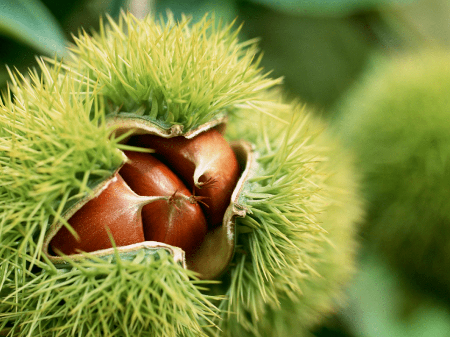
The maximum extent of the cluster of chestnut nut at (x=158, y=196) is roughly 4.0 cm.
